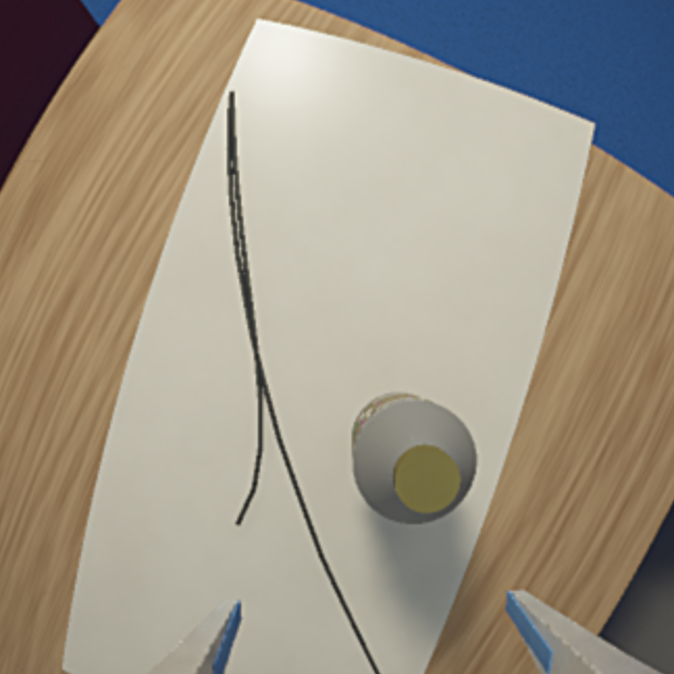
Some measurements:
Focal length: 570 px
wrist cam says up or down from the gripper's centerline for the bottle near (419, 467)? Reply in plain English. From the wrist cam's viewpoint, getting the tool on the bottle near (419, 467) means going up.
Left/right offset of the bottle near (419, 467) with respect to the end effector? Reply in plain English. The lateral move that lines the hand up with the bottle near (419, 467) is 1.0 inches to the right.
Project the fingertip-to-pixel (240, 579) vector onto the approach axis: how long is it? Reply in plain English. The approach-axis offset between the TCP and pixel (240, 579) is 9.7 inches.
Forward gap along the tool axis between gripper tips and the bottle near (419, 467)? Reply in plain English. Measured along the approach axis, the fingertips are short of the bottle near (419, 467) by 3.7 inches.
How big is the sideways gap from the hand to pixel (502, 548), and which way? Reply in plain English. To line the gripper up with pixel (502, 548), it needs to move 4.5 inches to the right.
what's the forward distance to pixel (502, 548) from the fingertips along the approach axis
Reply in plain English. In the gripper's forward direction, the gap from the tips to pixel (502, 548) measures 9.7 inches.
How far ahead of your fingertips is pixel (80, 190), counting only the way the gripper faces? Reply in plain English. Looking down the gripper's axis, the fingertips are behind pixel (80, 190) by 10.2 inches.
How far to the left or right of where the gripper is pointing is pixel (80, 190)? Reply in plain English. The TCP must translate sideways to align with pixel (80, 190), by 8.6 inches to the left.
